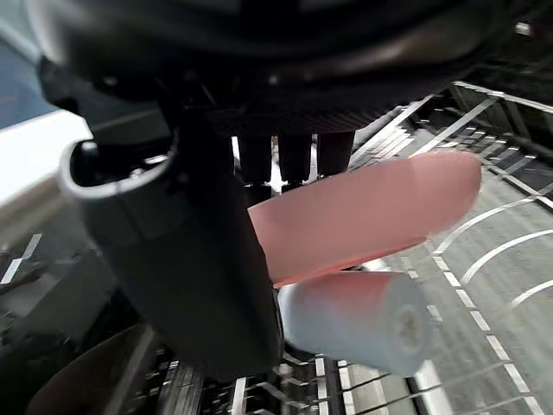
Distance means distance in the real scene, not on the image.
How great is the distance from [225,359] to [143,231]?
0.158 ft

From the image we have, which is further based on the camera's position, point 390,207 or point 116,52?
point 390,207

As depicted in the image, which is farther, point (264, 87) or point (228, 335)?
point (228, 335)

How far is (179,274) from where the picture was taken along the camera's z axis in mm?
56

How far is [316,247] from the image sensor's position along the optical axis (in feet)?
0.295

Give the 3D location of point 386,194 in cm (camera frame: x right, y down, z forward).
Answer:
(3.6, -0.6, 9.0)

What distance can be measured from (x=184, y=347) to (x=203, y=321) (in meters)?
0.012

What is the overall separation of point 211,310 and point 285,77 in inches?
2.13

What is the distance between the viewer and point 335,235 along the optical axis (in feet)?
0.293

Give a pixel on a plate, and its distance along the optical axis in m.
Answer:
[371,212], 0.089 m

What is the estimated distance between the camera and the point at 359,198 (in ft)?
0.294

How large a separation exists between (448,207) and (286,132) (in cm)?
6.5

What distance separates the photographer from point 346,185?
9.0cm

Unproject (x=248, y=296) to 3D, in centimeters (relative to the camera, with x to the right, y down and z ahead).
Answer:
(-0.8, 2.1, 6.6)

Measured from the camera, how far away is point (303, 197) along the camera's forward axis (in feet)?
0.298

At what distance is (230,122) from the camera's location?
0.060m

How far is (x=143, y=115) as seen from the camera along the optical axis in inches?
1.88

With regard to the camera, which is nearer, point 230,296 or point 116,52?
point 116,52
